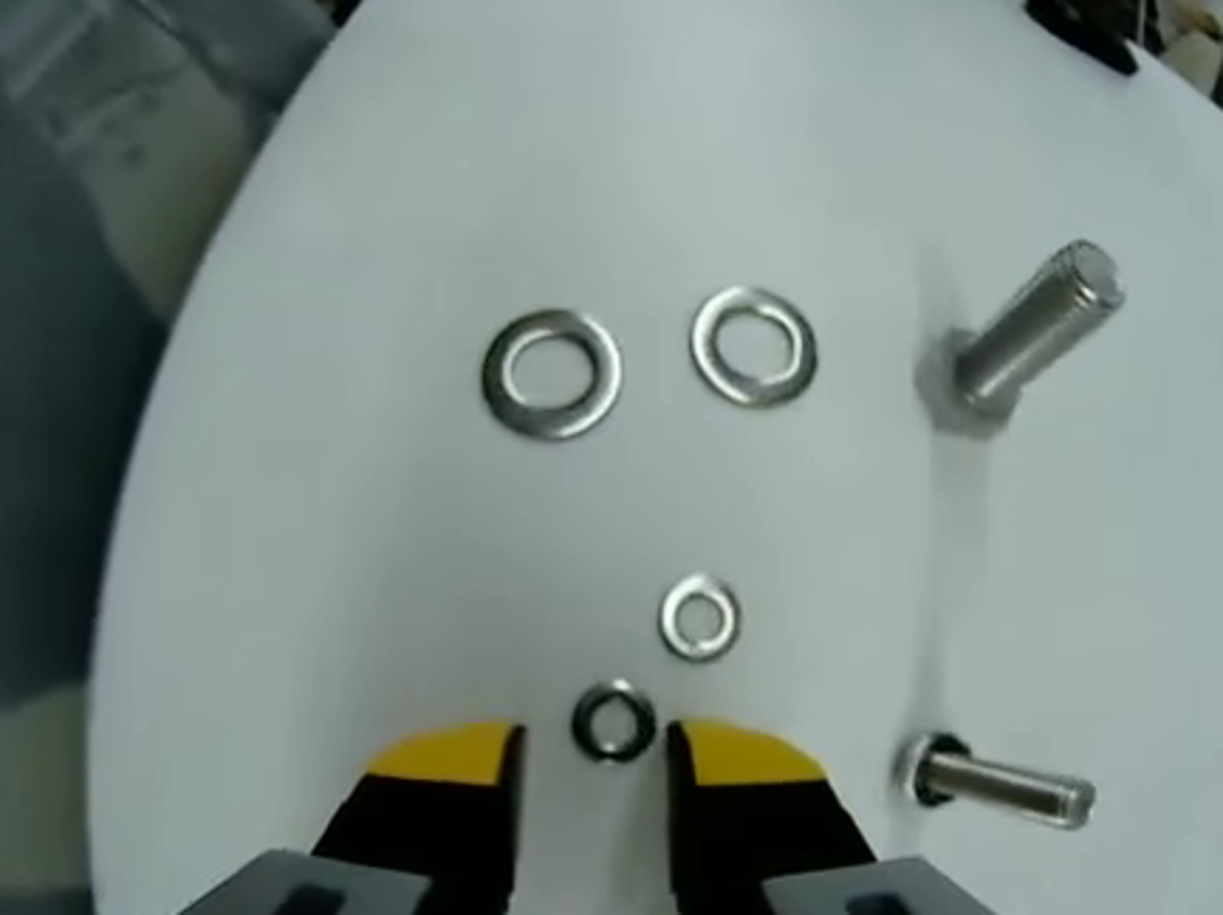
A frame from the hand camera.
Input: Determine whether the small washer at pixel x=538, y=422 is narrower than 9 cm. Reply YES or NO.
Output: YES
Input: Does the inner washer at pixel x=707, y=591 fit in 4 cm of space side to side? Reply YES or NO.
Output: YES
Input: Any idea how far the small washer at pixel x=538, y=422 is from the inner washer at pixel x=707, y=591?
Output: About 5.8 cm
